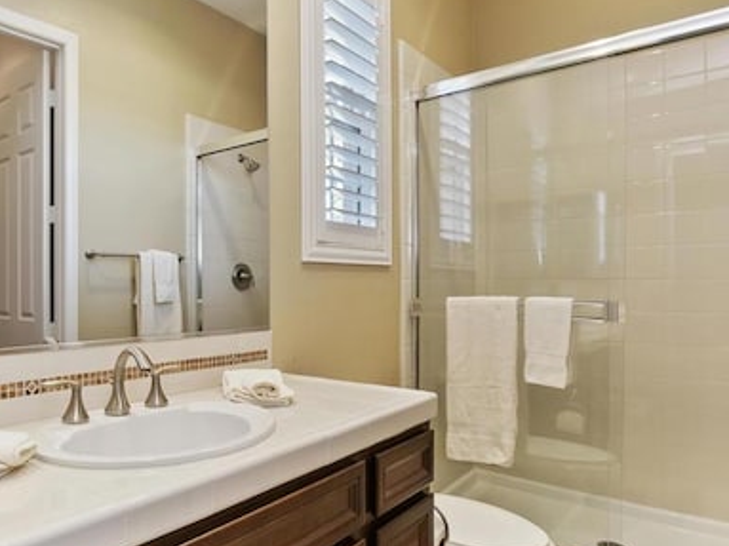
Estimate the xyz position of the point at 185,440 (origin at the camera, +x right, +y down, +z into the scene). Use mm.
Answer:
(-393, 367, 1177)

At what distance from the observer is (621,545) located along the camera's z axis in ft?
7.47

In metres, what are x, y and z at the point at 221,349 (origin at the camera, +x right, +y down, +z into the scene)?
(-0.40, 0.21, 1.49)

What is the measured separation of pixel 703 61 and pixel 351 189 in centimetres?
147

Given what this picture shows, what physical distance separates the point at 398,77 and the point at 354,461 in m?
1.70

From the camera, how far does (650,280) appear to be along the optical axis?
8.35ft

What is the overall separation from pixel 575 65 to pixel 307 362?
1.57 meters

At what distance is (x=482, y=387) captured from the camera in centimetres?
229

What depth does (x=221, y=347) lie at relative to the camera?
1.49 meters

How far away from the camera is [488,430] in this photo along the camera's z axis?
2286 mm

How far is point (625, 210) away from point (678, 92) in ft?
1.61

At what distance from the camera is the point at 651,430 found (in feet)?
8.37

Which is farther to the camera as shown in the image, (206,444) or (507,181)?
(507,181)

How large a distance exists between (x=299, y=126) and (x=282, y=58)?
8.4 inches

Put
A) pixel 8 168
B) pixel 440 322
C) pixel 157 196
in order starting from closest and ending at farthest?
pixel 8 168 < pixel 157 196 < pixel 440 322

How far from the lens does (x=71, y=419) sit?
3.36 feet

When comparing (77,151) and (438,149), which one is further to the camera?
(438,149)

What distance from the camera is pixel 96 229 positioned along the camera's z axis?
4.02ft

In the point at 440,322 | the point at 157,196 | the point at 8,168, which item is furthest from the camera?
the point at 440,322

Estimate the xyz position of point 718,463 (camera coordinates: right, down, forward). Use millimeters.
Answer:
(1360, 750, 2468)

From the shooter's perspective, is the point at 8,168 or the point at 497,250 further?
the point at 497,250

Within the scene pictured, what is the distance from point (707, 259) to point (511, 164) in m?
0.83

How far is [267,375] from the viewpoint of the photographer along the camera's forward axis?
1346 mm
